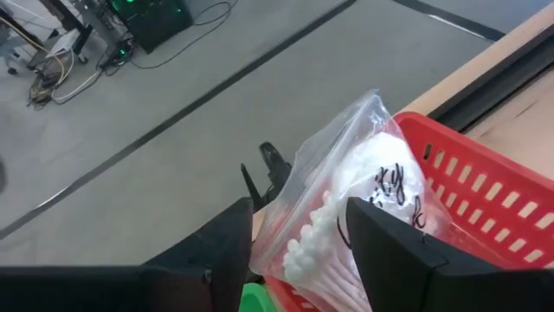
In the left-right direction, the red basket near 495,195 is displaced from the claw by 9.3 centimeters right.
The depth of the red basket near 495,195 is 13.1 centimeters.
